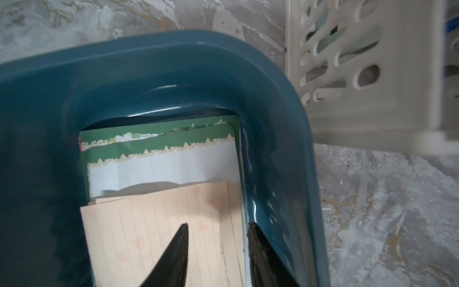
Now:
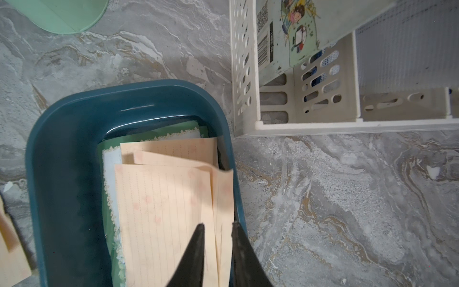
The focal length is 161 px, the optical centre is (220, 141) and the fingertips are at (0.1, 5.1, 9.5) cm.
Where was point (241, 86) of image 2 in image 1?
[320, 52]
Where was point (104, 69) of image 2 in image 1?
[87, 32]
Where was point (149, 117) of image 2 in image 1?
[154, 106]
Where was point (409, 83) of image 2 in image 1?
out of view
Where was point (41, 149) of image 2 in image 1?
out of view
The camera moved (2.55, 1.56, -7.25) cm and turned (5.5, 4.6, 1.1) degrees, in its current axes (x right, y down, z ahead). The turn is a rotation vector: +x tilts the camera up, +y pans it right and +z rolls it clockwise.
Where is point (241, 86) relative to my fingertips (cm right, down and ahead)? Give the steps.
Same point in image 1: (320, 52)
Lens distortion: small
Corrected for the turn = (320, 52) rotated by (-5.5, -4.6, -1.1) degrees = (298, 73)
Parallax in x = 298 - 241 = 57 px
Pixels from centre = 298 - 220 = 78 px
Depth = (focal length · move right - pixels from centre · move ahead) / parallax = (161 · 2.55 - 78 · (-7.25)) / 57 = (410.55 - (-565.5)) / 57 = 976.05 / 57 = 17.1 cm
Right of the camera ≈ 2.3 cm
Down from the camera ≈ -5.4 cm
Offset = (right, down, depth) - fingertips = (2.3, -5.4, 17.1) - (0.1, 5.1, 9.5) = (2.2, -10.5, 7.6) cm
Between the fingers? no
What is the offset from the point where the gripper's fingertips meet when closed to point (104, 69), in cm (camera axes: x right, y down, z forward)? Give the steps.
Same point in image 1: (87, 32)
Lens distortion: small
Corrected for the turn = (87, 32) rotated by (-5.5, -4.6, -1.1) degrees = (71, 49)
Parallax in x = 71 - 104 = -33 px
Pixels from centre = 71 - 220 = -149 px
Depth = (focal length · move right - pixels from centre · move ahead) / parallax = (161 · 2.55 - (-149) · (-7.25)) / (-33) = (410.55 - 1080.25) / (-33) = -669.7 / (-33) = 20.3 cm
Right of the camera ≈ -14.7 cm
Down from the camera ≈ -8.5 cm
Offset = (right, down, depth) - fingertips = (-14.7, -8.5, 20.3) - (0.1, 5.1, 9.5) = (-14.8, -13.6, 10.8) cm
Between the fingers? no
